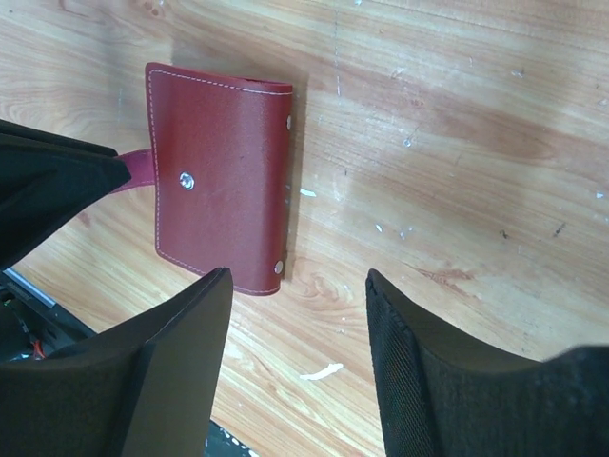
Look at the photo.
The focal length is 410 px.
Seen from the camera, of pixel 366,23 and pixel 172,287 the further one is pixel 172,287.
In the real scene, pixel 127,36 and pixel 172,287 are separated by 15.5 centimeters, point to point.
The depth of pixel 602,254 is 14.2 centimeters.
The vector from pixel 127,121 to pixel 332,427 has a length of 22.1 centimeters.
